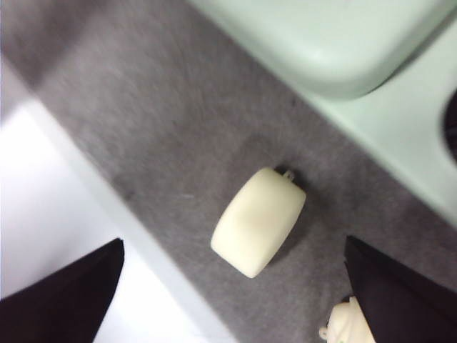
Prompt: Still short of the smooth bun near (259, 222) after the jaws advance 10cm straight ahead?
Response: no

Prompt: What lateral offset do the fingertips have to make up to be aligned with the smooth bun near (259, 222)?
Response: Should be 1.3cm to the right.

